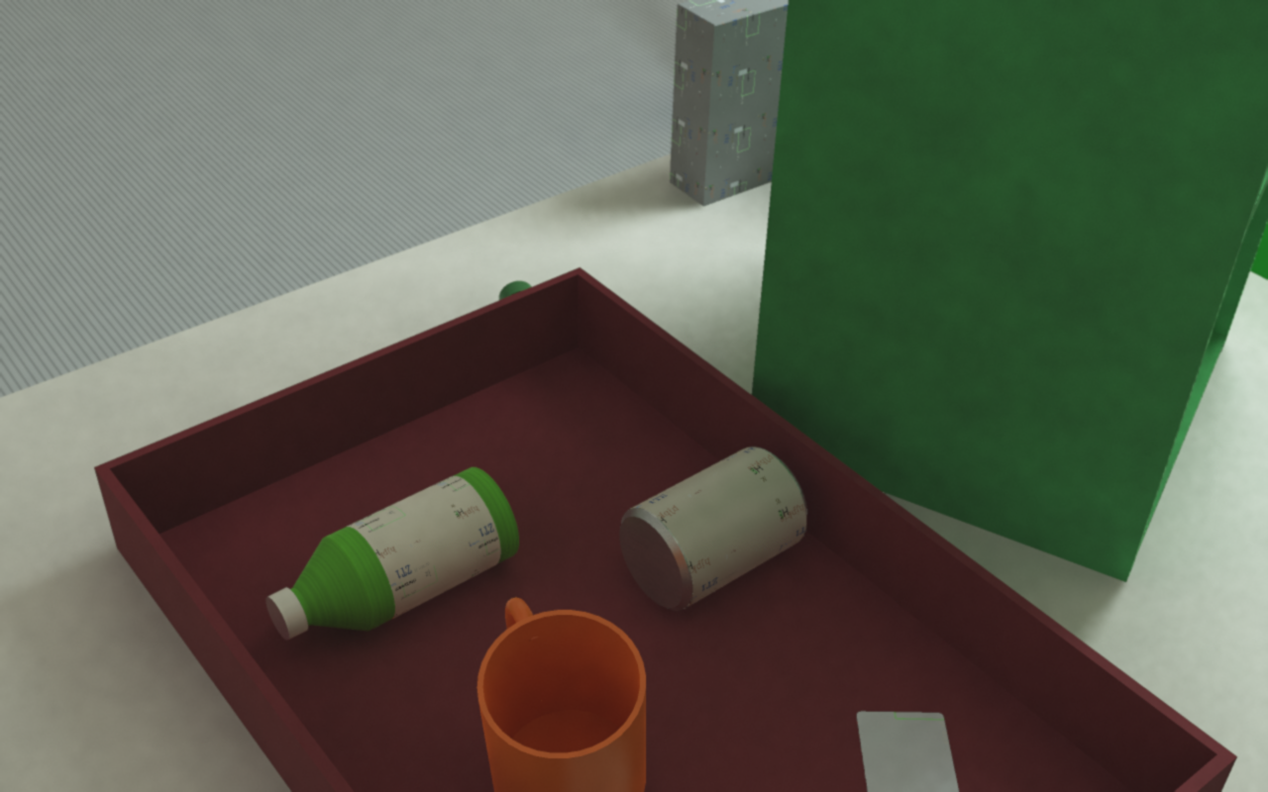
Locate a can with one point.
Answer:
(713, 528)

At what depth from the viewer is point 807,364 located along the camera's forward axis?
1.03m

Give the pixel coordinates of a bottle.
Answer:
[400, 556]

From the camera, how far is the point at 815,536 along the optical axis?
101.4cm

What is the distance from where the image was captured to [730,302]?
48.99 inches

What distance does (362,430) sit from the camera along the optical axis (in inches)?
42.37

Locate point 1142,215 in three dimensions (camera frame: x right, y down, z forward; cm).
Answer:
(29.7, -10.5, 83.9)

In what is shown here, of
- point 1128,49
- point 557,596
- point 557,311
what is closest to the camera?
point 1128,49

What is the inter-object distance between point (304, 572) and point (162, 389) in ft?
0.99

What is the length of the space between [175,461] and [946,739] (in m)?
0.54

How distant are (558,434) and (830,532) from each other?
22.8cm

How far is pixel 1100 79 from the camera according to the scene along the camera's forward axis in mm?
808

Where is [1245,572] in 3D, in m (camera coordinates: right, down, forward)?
(0.426, 0.123, 1.001)

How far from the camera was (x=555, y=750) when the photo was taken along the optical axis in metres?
0.82

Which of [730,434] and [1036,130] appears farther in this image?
[730,434]

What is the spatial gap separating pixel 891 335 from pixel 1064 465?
0.14 meters

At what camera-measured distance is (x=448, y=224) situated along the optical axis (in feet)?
9.60

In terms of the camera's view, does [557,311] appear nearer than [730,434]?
No

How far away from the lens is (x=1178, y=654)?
3.087 ft
